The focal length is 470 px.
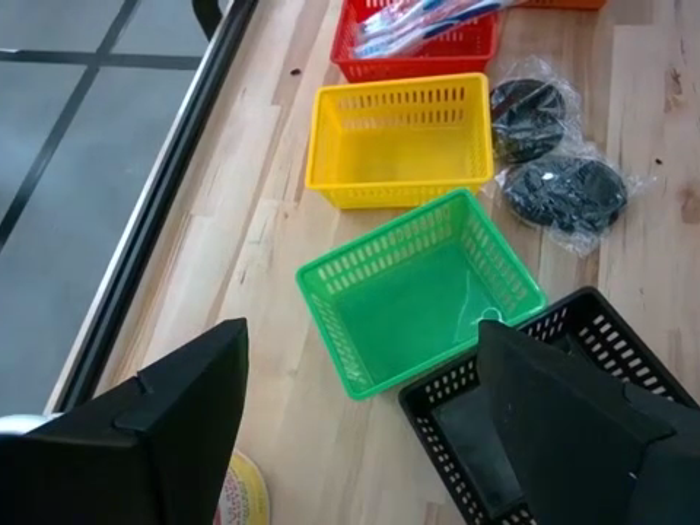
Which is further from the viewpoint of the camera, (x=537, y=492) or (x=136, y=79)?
(x=136, y=79)

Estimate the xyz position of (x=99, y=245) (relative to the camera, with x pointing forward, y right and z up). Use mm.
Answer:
(1528, -838, 57)

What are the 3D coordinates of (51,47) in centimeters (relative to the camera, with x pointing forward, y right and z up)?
(203.3, -133.9, 96.7)

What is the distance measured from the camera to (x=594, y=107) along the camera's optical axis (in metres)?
0.450

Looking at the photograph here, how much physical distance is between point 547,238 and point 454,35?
0.226 m

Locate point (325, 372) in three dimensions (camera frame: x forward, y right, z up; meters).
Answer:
(0.390, -0.020, -0.091)

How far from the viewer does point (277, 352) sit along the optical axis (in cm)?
40.3

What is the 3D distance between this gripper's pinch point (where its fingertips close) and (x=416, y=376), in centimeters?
27.1

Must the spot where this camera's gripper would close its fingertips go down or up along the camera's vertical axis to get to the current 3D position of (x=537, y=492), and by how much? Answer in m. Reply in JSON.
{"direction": "down", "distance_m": 0.021}

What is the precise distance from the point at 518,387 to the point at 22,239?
193.3 cm

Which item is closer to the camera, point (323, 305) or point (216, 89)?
point (323, 305)

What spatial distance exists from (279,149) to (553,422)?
0.451m

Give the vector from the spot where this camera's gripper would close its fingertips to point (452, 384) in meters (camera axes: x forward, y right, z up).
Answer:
(0.242, 0.072, -0.069)

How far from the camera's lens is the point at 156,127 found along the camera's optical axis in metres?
1.703

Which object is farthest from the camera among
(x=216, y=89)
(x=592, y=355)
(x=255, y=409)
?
(x=216, y=89)

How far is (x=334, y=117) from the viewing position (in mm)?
457

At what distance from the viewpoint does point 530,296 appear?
1.116 ft

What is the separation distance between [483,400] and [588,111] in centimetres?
28.6

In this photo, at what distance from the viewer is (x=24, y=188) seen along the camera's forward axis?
1702mm

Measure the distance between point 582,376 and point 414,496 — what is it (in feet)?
0.996

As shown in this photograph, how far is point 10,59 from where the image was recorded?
205.5cm

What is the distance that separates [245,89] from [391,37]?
0.176 meters

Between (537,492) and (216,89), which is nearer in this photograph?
(537,492)

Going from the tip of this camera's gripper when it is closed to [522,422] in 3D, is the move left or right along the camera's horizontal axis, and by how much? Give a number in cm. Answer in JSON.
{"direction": "right", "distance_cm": 2.9}

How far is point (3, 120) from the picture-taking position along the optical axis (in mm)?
1888

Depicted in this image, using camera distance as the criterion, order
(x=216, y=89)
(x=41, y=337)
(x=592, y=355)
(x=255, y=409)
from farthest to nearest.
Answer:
(x=41, y=337)
(x=216, y=89)
(x=255, y=409)
(x=592, y=355)

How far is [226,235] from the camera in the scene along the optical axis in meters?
0.460
